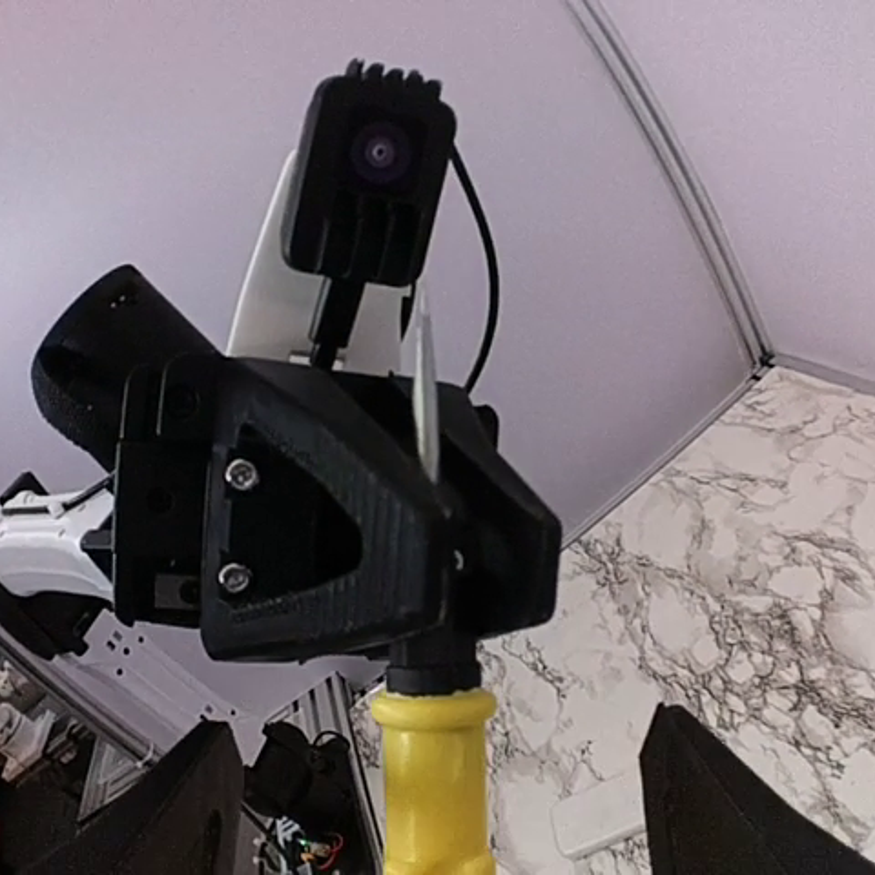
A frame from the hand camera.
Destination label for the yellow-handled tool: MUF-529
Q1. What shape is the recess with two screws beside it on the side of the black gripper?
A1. Roughly triangular

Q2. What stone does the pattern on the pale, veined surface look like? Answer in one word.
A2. Marble

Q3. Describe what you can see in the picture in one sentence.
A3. Another robot arm's black gripper, with a camera mounted on it, is holding a tool with a yellow handle near a pale wall and a white surface with dark veins.

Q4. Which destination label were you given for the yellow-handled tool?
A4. The destination label for the yellow-handled tool is MUF-529.

